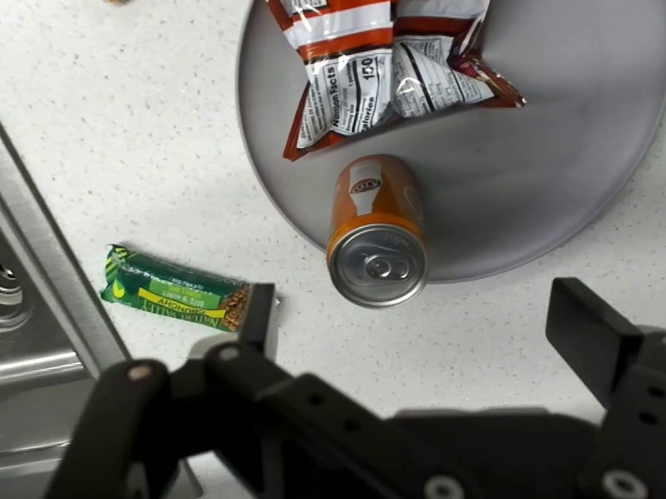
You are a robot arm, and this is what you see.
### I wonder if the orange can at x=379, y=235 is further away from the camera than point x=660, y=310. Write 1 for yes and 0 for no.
0

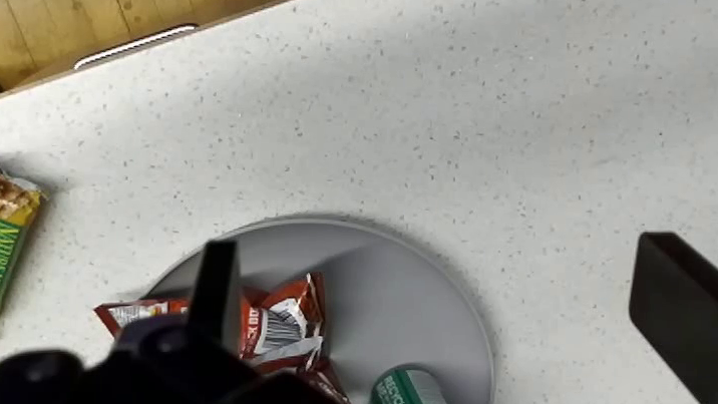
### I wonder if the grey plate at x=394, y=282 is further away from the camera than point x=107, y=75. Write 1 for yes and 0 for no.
1

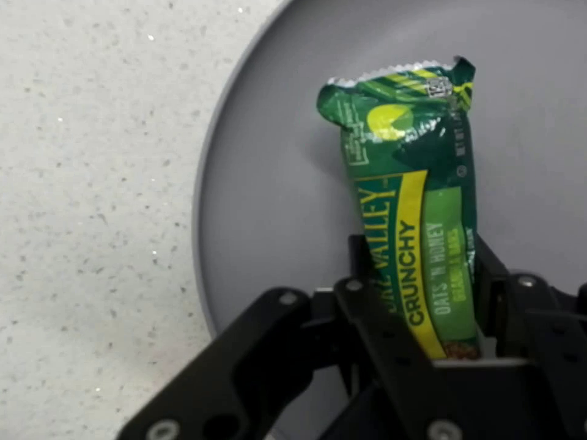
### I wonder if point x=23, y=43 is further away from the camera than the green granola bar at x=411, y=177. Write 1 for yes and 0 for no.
1

